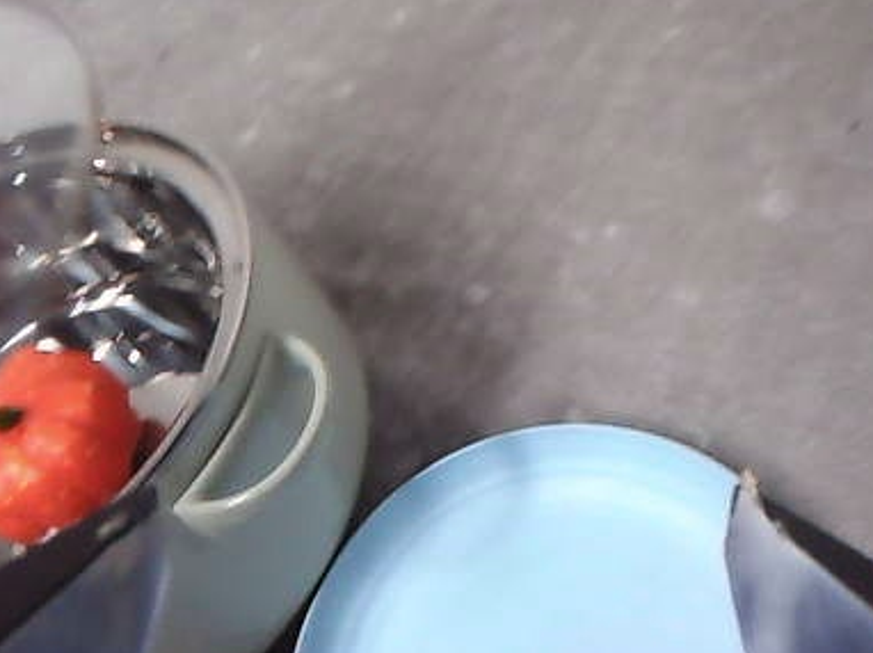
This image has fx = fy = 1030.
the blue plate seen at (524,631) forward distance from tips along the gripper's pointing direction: 21 cm.
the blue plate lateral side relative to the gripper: Right.
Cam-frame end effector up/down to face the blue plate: Down.
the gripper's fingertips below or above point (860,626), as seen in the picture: Above.
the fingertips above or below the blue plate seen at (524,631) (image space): Above.
